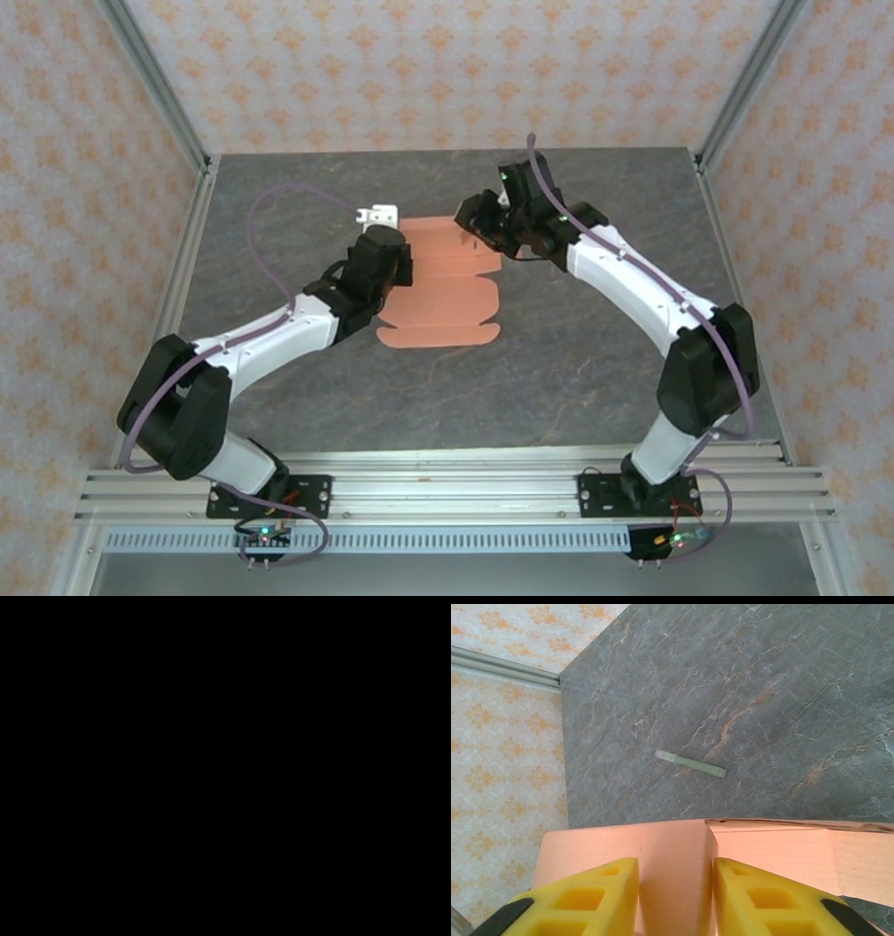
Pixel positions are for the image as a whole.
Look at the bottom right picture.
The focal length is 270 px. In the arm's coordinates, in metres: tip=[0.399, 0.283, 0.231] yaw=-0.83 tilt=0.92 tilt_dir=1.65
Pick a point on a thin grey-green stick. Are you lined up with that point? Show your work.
Thin grey-green stick: pixel (690, 763)
Going straight down, the gripper lands at: (676, 869)
Error right in the picture ~ -0.176 m, ignoring height (the point only appears right of the landing spot because of the viewpoint)
Error up in the picture ~ 0.058 m
Picture right, in the arm's axes = (cos(yaw), sin(yaw)) = (cos(-0.83), sin(-0.83)) = (0.675, -0.738)
Picture up, in the arm's axes = (-sin(yaw), cos(yaw)) = (0.738, 0.675)
Move = error right * picture right + error up * picture up = -0.176 * (0.675, -0.738) + 0.058 * (0.738, 0.675) = (-0.076, 0.169) m
Target = tip + move = (0.399, 0.283) + (-0.076, 0.169) = (0.323, 0.452) m
Distance to move = sqrt((-0.076)**2 + 0.169**2) = 0.185 m
Lined up (within 0.02 m)? 0.185 >= 0.02, so no
